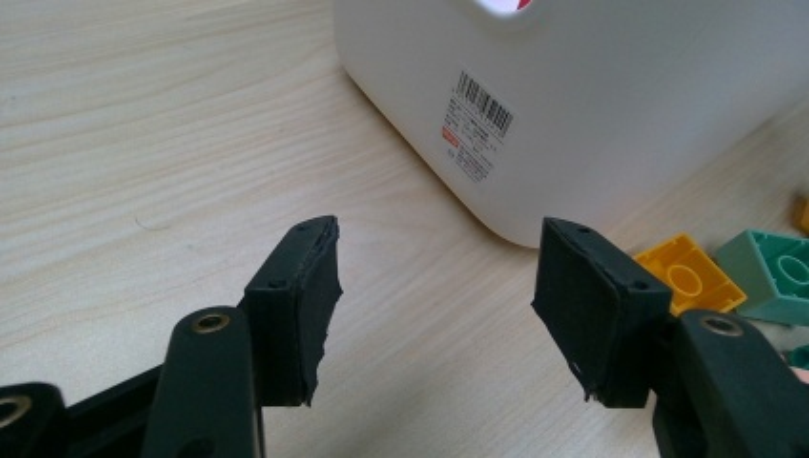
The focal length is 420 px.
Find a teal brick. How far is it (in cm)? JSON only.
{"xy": [777, 273], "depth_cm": 16.4}
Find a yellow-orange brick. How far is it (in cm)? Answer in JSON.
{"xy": [684, 277], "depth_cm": 15.5}
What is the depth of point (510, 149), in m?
0.134
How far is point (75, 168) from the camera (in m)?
0.170
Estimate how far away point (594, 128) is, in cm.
11.4
